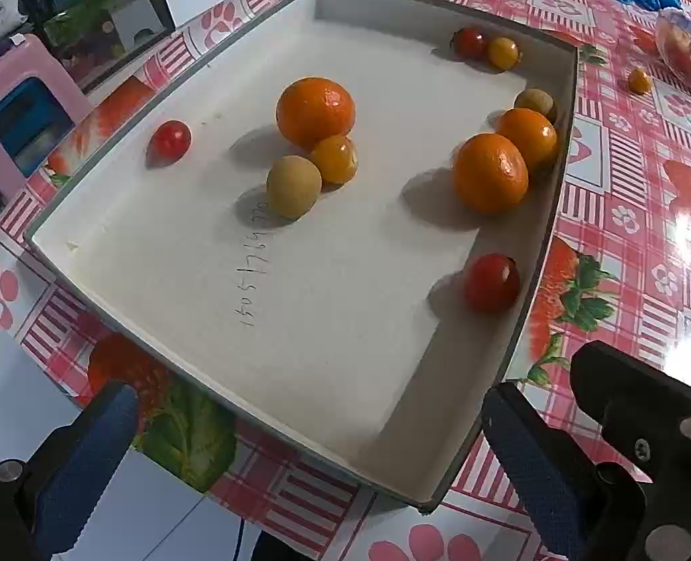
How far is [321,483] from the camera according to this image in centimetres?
14.0

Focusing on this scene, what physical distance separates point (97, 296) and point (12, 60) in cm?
91.2

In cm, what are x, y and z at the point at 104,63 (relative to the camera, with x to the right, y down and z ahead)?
(-83.6, -76.4, 112.5)

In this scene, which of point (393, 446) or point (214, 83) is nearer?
point (393, 446)

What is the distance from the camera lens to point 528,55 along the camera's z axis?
9.64 inches

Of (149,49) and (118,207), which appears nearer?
(118,207)

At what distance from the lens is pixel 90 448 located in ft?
0.243

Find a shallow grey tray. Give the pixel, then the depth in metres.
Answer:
(541, 235), 0.165 metres

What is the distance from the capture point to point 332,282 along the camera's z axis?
177 mm

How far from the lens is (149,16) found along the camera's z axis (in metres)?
1.147

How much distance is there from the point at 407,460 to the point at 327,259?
9.2 centimetres

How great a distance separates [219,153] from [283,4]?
0.458ft

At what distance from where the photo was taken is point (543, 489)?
76mm

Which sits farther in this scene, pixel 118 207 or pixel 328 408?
pixel 118 207

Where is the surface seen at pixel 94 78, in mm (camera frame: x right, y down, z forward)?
(-866, -709, 1125)

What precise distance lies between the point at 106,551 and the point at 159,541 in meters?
0.133

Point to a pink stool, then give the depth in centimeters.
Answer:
(15, 116), 69.5 centimeters

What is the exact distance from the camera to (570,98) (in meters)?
0.203

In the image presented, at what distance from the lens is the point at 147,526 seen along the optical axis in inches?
24.95
